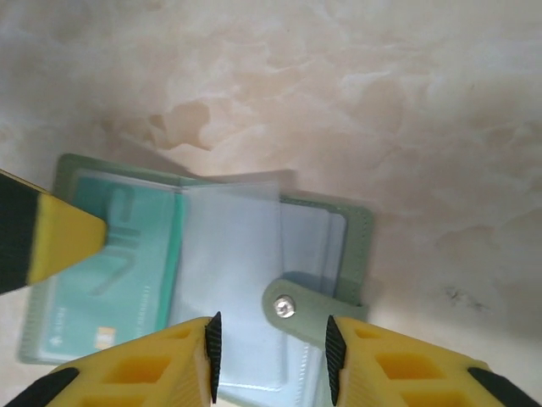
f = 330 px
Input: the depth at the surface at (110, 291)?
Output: about 16.6 cm
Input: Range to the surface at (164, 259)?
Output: about 16.8 cm
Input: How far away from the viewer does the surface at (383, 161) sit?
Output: about 14.8 cm
